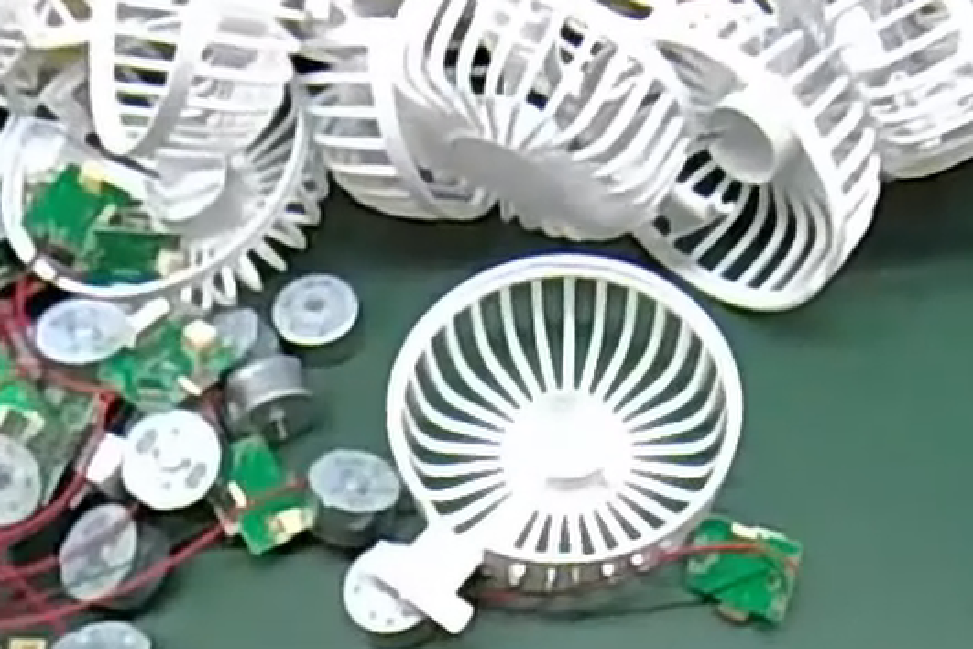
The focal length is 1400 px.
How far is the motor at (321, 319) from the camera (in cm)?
39.4
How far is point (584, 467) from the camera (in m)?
0.36
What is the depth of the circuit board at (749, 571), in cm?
35.6
